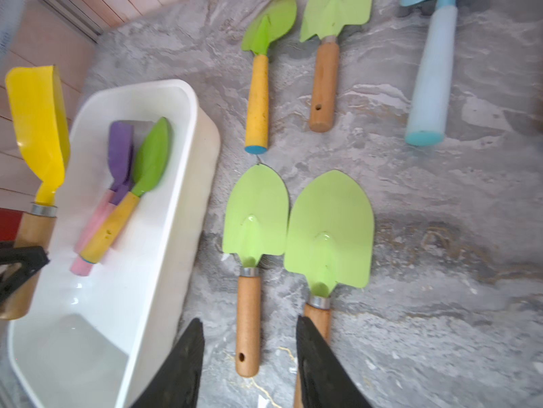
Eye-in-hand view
Projected onto the approach axis, the distance from the fingertips to the handle @ (257,101) comes to 204 mm.
The green shovel @ (330,240) lies to the gripper's right.
To bring the fingertips to the purple blade @ (119,148), the gripper must move 202 mm left, 2 mm up and 275 mm forward.
The sideways correction needed to align the end effector with the yellow shovel @ (31,84) is 170 mm left.
You point straight at the handle @ (257,101) after moving 3 mm right and 68 mm up.
In this camera frame, the fingers aim at the yellow shovel @ (31,84) once they move up.
